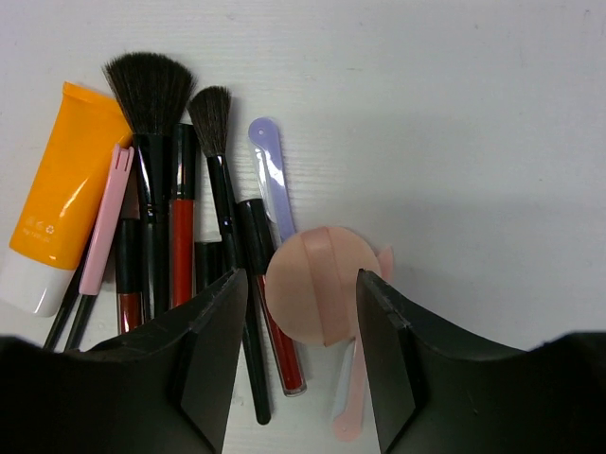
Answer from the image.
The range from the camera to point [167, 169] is 19 centimeters.
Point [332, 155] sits 19 centimeters from the camera.
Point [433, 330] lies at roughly 8 centimeters from the camera.
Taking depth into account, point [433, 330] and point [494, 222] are 13 centimeters apart.
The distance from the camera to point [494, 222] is 19 centimeters.
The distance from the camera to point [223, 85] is 19 centimeters.
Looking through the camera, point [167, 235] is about 19 centimeters away.
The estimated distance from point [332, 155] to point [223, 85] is 7 centimeters.
